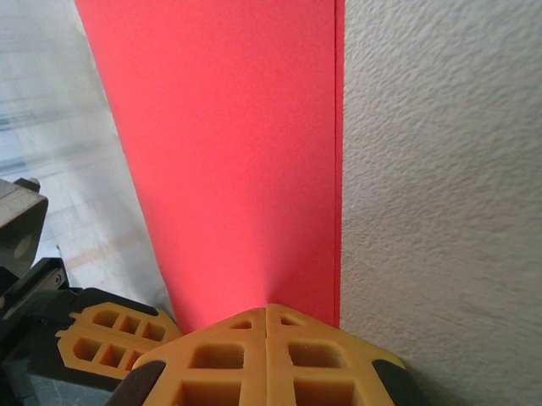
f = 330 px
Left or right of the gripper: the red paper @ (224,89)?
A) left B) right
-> A
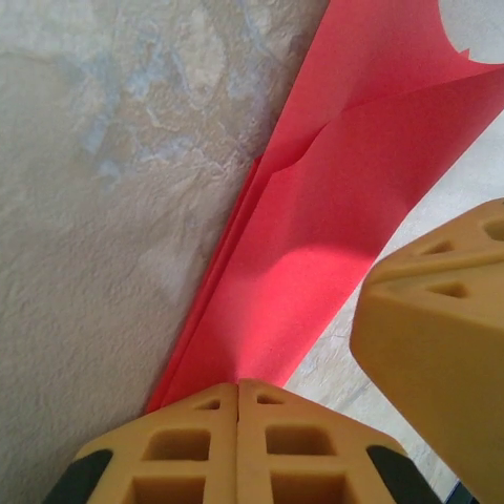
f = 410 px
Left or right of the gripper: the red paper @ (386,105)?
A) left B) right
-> B
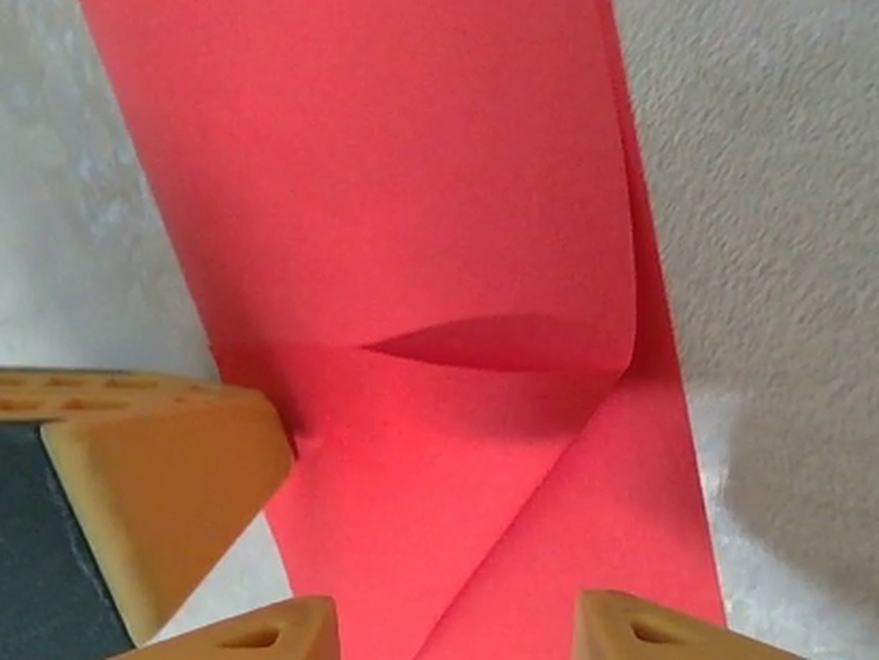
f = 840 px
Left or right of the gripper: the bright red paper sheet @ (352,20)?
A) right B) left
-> B
